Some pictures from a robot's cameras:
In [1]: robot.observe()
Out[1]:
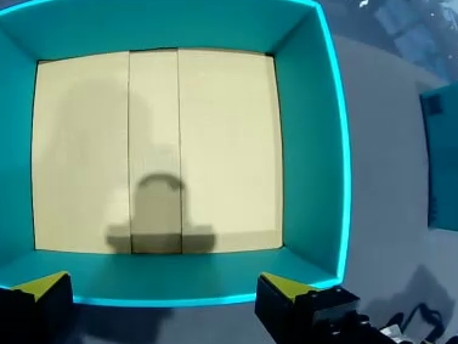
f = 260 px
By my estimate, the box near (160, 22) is 10.2 inches from the camera.
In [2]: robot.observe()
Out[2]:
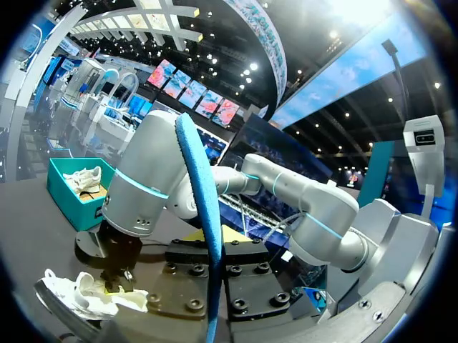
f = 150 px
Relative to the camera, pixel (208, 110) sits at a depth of 259.0 inches.
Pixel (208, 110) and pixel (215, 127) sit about 33.9 inches from each other.
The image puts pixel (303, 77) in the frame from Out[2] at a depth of 146.9 inches.
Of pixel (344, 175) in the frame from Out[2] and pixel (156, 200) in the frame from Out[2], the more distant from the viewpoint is pixel (344, 175) in the frame from Out[2].
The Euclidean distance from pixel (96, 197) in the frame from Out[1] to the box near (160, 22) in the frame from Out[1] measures 9.3 inches.
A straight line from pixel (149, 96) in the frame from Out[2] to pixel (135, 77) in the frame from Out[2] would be 71.2 inches long.
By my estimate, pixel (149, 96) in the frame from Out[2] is 233.9 inches from the camera.
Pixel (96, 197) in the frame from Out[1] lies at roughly 11.8 inches from the camera.
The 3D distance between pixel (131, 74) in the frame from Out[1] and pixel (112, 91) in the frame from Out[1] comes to 1.4 inches.
